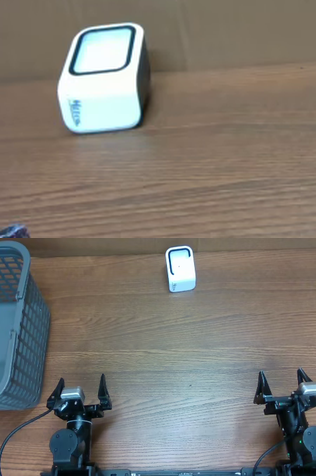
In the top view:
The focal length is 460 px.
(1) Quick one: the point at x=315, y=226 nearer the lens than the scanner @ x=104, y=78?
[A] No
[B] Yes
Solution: B
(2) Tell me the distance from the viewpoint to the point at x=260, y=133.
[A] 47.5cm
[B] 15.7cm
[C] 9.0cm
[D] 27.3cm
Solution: A
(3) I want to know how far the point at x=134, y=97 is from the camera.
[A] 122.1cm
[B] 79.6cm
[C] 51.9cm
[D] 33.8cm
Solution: C
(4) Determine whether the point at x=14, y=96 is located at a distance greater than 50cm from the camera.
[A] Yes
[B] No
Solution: A
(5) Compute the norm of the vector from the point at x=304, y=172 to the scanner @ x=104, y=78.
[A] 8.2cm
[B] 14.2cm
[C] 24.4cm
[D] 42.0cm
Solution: C
